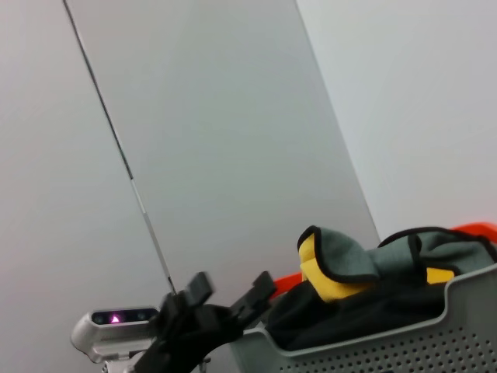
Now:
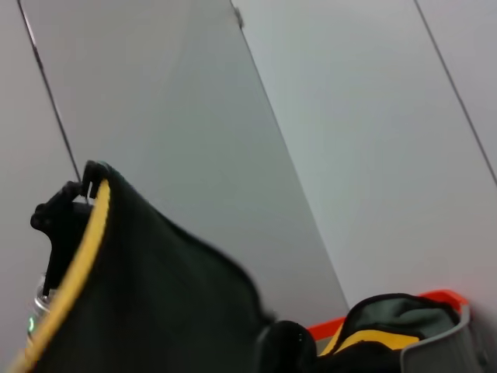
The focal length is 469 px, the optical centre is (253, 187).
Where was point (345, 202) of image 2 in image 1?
[376, 134]
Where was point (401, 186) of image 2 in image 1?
[439, 116]
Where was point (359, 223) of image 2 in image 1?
[392, 156]
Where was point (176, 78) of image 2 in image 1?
out of view
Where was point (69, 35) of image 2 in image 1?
out of view
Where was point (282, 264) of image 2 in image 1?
[309, 200]
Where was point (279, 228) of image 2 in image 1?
[307, 163]
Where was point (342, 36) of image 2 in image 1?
out of view
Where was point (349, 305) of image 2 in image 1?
[377, 239]
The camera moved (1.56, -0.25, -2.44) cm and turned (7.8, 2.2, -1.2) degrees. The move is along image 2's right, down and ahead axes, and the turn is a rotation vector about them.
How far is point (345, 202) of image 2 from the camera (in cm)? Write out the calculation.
Same point in image 1: (376, 134)
Lens distortion: small
Without the rotation = (376, 134) rotated by (-7.8, -2.2, 1.2) degrees = (357, 201)
Parallax in x = 357 − 345 = 12 px
Pixels from centre = 357 − 253 = 104 px
Depth = (focal length × move right − pixels from centre × move ahead) / parallax = (469 × 1.56 − 104 × (-2.44)) / 12 = (731.64 − (-253.76)) / 12 = 985.4 / 12 = 82.1 cm
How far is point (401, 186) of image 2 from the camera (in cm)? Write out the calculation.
Same point in image 1: (439, 116)
Lens distortion: small
Without the rotation = (439, 116) rotated by (-7.8, -2.2, 1.2) degrees = (417, 185)
Parallax in x = 417 − 401 = 16 px
Pixels from centre = 417 − 253 = 164 px
Depth = (focal length × move right − pixels from centre × move ahead) / parallax = (469 × 1.56 − 164 × (-2.44)) / 16 = (731.64 − (-400.16)) / 16 = 1131.8 / 16 = 70.7 cm
